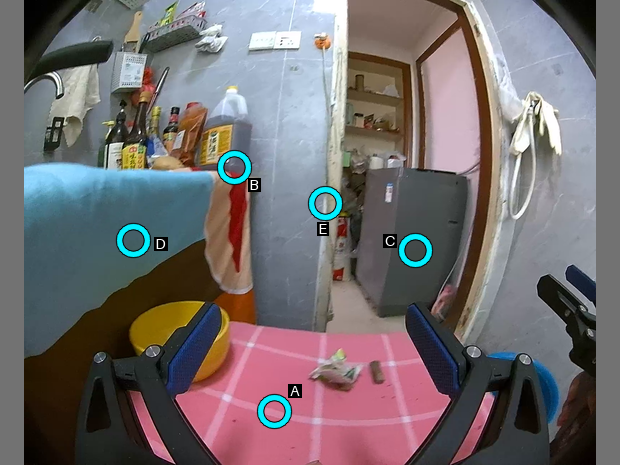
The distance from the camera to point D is 6 inches.
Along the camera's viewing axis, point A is 7 inches out.
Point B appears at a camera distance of 17 inches.
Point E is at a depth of 25 inches.
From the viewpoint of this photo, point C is 40 inches away.
